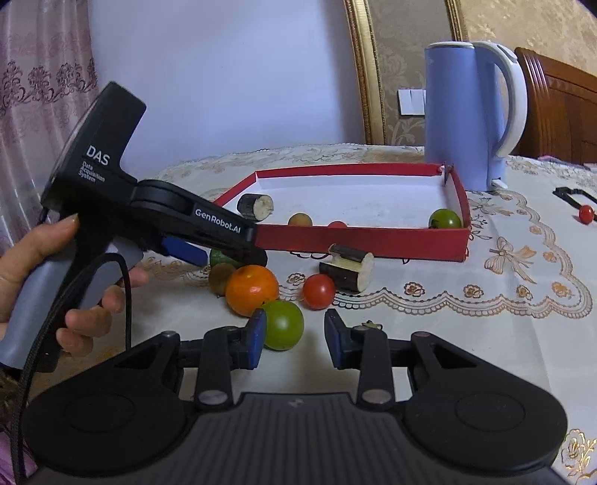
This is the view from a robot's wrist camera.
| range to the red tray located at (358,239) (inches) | 10.1 |
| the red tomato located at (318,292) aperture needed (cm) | 2.6 |
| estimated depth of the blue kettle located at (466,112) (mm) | 309 |
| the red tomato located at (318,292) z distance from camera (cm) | 21.0 |
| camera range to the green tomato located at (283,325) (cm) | 17.8 |
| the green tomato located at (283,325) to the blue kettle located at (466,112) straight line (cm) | 37.7 |
